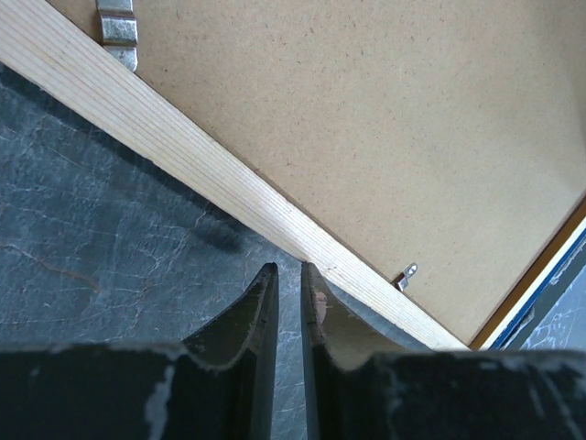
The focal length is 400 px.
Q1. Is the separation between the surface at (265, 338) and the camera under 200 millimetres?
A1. yes

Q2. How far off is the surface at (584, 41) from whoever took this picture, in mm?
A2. 199

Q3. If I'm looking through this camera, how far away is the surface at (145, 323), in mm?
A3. 144

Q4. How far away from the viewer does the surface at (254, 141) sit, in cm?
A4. 12.4

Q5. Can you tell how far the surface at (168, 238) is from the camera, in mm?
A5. 135

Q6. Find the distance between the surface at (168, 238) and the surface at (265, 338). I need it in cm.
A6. 6.5

